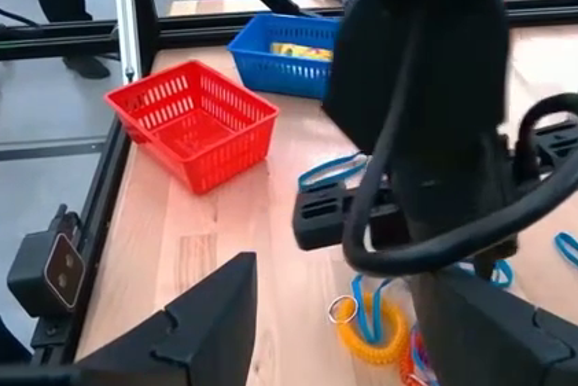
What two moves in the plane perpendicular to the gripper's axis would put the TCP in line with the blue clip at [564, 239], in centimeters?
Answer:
The alignment correction needed for the blue clip at [564, 239] in the tool frame is 21.7 cm to the right and 11.2 cm down.
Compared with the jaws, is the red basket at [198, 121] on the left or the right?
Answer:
To line up with the red basket at [198, 121], the gripper must shift left.
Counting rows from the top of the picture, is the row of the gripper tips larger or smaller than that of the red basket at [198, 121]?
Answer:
The row number is larger for the gripper tips.
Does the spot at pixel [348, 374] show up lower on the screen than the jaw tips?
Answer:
Yes.
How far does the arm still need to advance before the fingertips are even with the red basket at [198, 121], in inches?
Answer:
Looking down the gripper's axis, the fingertips are behind the red basket at [198, 121] by 16.5 in.
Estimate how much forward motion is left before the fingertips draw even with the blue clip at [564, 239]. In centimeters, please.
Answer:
Moving straight along its axis, the tool tip reaches the level of the blue clip at [564, 239] after 24.8 cm.
